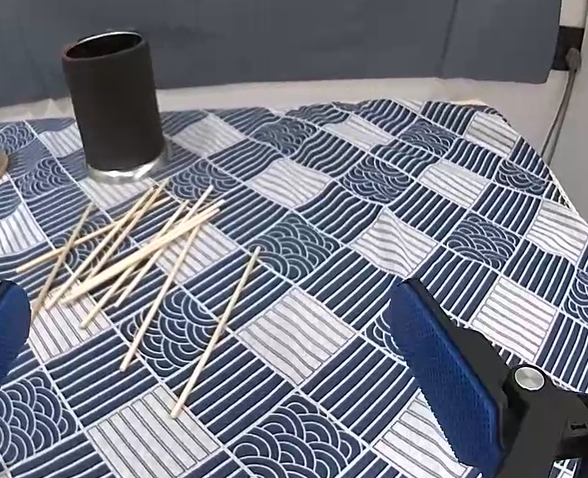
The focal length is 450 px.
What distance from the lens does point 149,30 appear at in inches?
23.98

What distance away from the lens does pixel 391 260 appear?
1.426 feet

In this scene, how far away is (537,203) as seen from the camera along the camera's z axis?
494mm

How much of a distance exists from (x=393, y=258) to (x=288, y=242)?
0.352 ft

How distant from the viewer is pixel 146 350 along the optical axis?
356 mm

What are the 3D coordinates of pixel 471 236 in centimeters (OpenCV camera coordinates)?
(19.5, 0.3, 46.3)

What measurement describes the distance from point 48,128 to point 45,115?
12.4 centimetres

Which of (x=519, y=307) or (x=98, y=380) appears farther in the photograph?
(x=519, y=307)

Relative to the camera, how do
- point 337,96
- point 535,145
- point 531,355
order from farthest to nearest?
1. point 535,145
2. point 337,96
3. point 531,355

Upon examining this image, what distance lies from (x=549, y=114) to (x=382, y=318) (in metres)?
0.68

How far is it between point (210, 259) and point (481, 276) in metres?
0.27

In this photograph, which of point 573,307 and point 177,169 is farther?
point 177,169

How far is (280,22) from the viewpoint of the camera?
2.062ft

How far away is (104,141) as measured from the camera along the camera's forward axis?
0.48 m

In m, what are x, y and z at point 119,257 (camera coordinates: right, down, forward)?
(-0.175, 0.022, 0.430)

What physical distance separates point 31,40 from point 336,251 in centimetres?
59.3

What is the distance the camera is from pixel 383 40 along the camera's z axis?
66.6 centimetres

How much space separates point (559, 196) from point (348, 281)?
0.32 m

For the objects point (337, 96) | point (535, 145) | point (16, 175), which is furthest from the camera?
point (535, 145)

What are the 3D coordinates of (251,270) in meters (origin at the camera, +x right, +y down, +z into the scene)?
(-0.040, 0.030, 0.429)

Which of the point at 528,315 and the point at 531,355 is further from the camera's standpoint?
the point at 528,315

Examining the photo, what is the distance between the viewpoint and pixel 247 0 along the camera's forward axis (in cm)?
59.6

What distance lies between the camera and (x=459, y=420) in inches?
3.32
